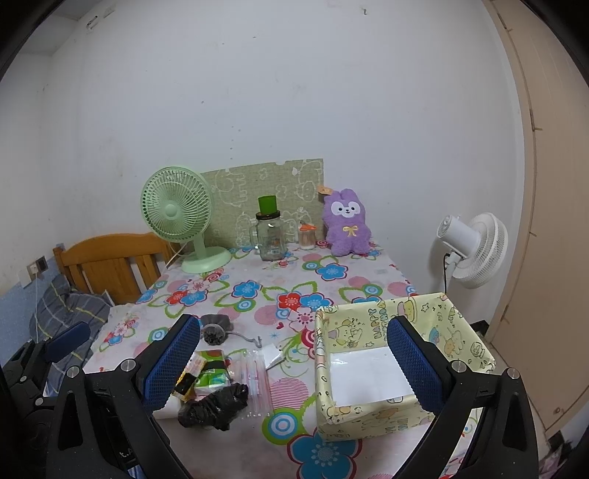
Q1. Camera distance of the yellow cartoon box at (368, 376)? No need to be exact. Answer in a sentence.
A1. The yellow cartoon box at (368, 376) sits about 27 cm away.

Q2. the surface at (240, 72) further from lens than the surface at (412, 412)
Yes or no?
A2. yes

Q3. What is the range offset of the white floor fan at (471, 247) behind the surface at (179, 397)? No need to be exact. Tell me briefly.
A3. 37 cm behind.

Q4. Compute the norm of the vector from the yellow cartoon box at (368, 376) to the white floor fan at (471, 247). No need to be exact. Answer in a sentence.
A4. It's about 63 cm.

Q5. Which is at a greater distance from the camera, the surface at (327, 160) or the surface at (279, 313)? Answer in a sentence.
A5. The surface at (327, 160) sits farther back.

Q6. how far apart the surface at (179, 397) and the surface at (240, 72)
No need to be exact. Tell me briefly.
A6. Estimated: 86 cm.

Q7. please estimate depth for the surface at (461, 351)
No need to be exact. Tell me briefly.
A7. 20 cm.

